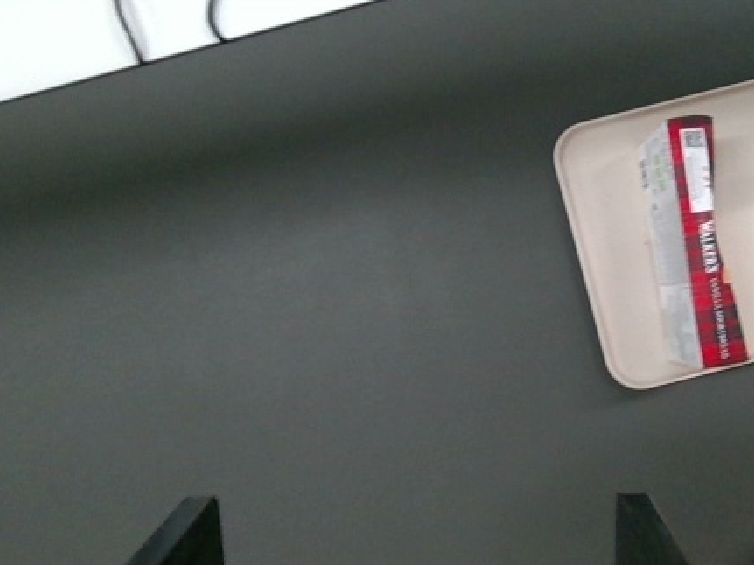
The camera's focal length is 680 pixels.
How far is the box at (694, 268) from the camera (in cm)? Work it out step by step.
True span ≈ 20.5 cm
Endpoints: (671, 120), (709, 365)
Apparent span = √((709 - 671)² + (365 - 120)²) = 248 px
Depth = focal length × true span / apparent span = 680 × 20.5 / 248 = 56.2 cm
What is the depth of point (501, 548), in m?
0.659
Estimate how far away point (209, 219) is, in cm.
68.4
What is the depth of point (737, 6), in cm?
67.0
